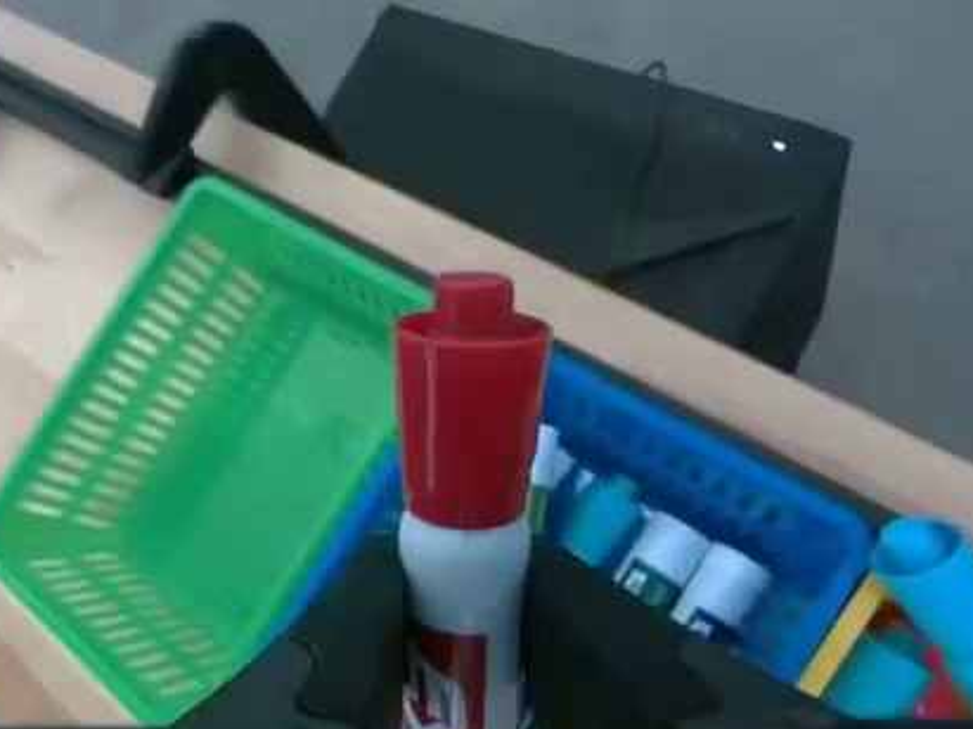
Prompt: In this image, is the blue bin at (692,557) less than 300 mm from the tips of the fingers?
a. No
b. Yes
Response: b

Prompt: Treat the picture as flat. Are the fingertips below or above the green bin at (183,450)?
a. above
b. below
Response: b

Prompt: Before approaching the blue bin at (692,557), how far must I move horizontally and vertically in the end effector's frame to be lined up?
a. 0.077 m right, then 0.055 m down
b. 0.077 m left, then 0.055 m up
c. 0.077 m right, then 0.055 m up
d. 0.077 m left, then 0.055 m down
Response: a

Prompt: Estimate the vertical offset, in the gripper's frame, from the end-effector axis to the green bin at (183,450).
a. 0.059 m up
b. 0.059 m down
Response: b

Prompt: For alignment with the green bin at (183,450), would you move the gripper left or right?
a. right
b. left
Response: b

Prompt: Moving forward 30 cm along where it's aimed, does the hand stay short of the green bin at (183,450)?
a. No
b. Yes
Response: a

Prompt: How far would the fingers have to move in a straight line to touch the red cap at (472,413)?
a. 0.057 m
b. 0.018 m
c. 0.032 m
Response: c

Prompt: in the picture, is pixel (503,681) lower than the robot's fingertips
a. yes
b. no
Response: a

